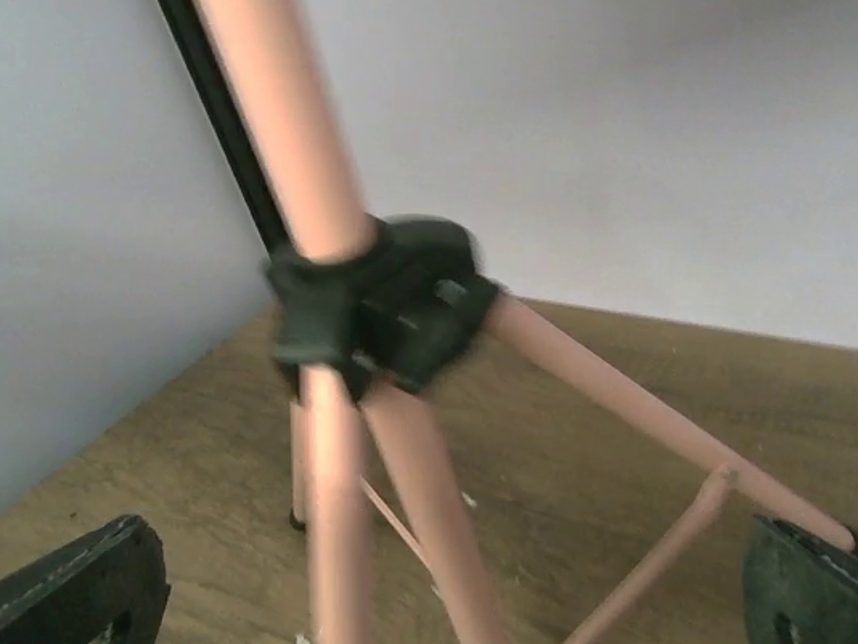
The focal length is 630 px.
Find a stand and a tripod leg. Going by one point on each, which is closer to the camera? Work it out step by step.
Stand: at (386, 299), depth ≈ 14.6 cm
Tripod leg: at (400, 419), depth ≈ 17.9 cm
Depths: 14.6 < 17.9
Answer: stand
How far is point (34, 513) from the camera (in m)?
0.532
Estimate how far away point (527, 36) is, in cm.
47.3
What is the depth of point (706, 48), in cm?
40.8
